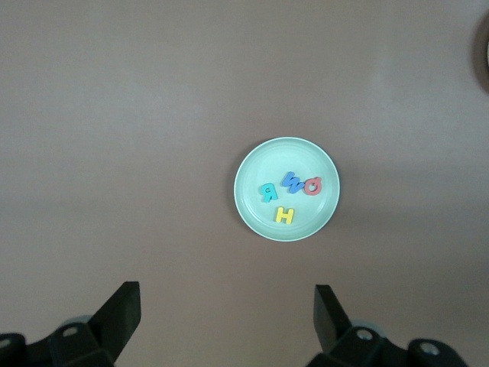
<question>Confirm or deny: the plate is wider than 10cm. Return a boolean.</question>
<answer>true</answer>
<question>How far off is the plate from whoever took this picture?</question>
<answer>approx. 57.4cm</answer>
